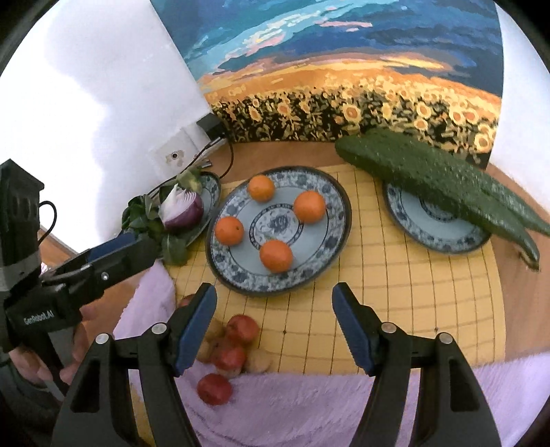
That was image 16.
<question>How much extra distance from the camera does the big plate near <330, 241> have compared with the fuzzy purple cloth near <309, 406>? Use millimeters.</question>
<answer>83 mm</answer>
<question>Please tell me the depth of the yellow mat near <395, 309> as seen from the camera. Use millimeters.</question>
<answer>157 mm</answer>
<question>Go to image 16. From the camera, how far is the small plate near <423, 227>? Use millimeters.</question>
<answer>181 mm</answer>
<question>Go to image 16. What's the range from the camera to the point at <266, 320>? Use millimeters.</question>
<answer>196 mm</answer>
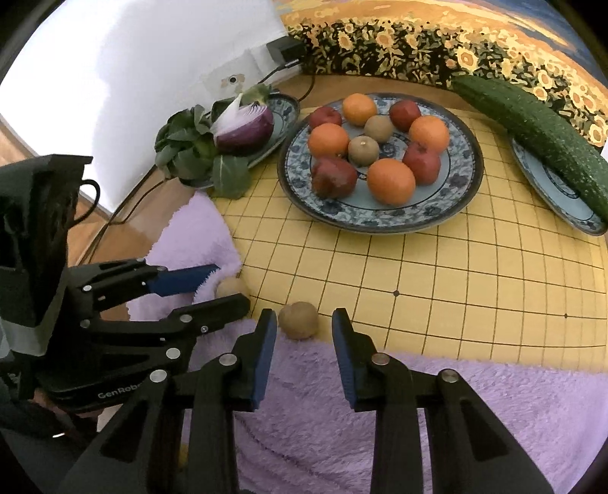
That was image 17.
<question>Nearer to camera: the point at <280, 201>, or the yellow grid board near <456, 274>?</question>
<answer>the yellow grid board near <456, 274></answer>
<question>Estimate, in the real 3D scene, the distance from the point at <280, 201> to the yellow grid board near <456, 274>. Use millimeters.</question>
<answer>153 mm</answer>
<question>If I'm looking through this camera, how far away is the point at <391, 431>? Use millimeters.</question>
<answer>46 mm</answer>
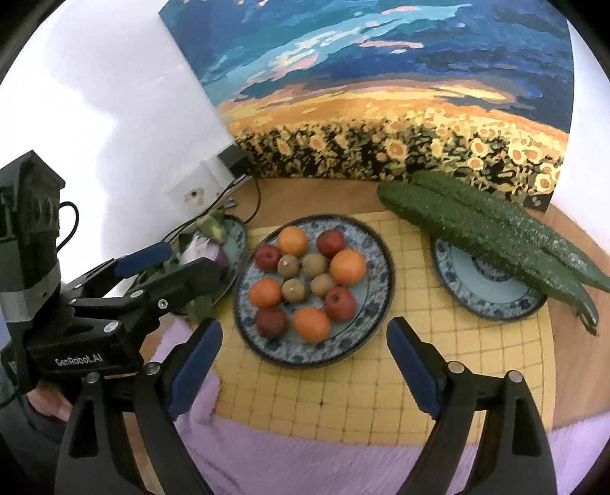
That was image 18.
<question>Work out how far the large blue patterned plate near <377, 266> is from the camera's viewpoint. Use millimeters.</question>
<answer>225 mm</answer>
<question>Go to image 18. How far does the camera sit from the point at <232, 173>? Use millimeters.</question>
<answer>354 mm</answer>
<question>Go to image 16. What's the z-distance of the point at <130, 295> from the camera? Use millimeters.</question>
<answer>295 mm</answer>
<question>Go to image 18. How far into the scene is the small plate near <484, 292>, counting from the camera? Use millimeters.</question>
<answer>171 mm</answer>
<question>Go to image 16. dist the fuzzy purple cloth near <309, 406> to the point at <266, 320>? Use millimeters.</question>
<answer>96 mm</answer>
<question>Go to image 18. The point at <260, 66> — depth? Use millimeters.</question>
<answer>224 mm</answer>
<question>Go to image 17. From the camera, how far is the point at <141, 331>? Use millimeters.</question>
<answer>92 mm</answer>
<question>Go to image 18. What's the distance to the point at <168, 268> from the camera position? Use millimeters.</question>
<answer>254 mm</answer>
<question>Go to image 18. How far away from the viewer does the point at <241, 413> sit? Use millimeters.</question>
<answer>195 mm</answer>
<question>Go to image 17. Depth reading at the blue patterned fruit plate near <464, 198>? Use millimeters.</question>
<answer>128 mm</answer>
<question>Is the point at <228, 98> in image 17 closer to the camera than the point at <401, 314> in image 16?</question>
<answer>no</answer>
